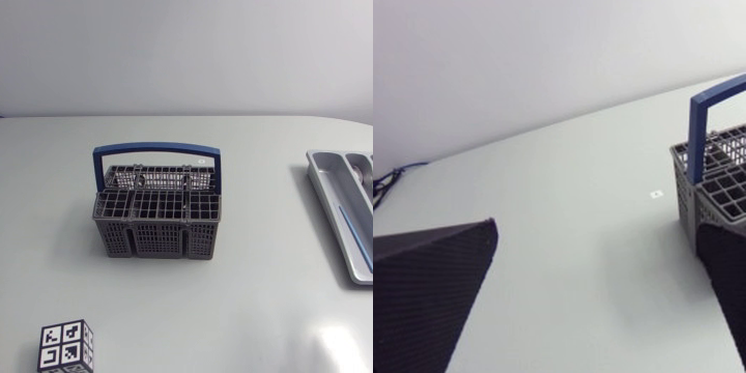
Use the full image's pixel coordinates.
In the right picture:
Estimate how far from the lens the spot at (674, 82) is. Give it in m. 0.790 m from the camera.
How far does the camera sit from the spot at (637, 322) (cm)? It's roughly 32.6 cm from the lens.
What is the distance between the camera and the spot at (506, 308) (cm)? Maybe 39.2 cm.
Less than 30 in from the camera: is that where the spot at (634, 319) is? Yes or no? Yes
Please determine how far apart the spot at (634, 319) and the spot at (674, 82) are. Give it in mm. Around 666 mm, point to point.
